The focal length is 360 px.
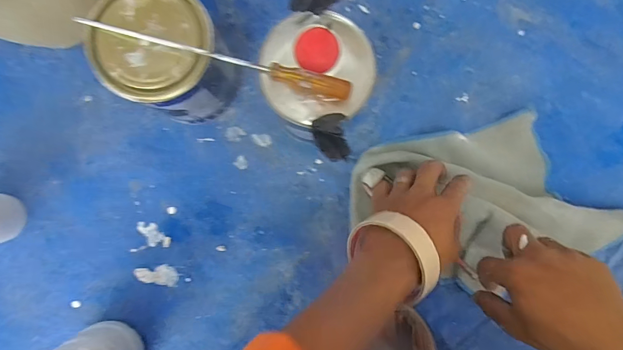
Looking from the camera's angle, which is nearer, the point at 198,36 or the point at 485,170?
the point at 198,36

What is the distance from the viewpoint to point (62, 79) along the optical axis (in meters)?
0.452

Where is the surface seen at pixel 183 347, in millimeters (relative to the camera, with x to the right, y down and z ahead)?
(-152, 206, 435)

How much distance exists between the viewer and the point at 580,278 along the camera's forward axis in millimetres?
284

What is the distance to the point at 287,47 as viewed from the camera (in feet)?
1.022

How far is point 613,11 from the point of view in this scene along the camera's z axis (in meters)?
0.450

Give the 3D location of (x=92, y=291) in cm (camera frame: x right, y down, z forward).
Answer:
(-26.4, 14.0, 43.9)

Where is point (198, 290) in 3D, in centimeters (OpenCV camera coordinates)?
(-13.6, 13.9, 43.7)

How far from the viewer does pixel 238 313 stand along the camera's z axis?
434mm

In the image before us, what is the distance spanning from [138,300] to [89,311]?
0.060m

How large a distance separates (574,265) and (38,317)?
56.4cm

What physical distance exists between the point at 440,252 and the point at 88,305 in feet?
1.338

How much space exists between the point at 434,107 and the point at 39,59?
1.621 ft

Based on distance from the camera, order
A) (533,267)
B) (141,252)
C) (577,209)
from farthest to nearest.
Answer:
(141,252) > (577,209) > (533,267)

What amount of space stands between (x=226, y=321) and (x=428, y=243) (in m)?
0.261

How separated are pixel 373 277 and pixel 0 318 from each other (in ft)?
1.513

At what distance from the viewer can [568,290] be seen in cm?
28.1

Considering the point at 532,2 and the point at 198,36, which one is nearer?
the point at 198,36

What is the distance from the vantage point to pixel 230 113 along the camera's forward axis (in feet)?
1.466

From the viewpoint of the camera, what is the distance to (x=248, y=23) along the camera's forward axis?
17.39 inches

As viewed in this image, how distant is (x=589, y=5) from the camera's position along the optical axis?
44.8cm

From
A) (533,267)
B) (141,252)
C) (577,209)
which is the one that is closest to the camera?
(533,267)
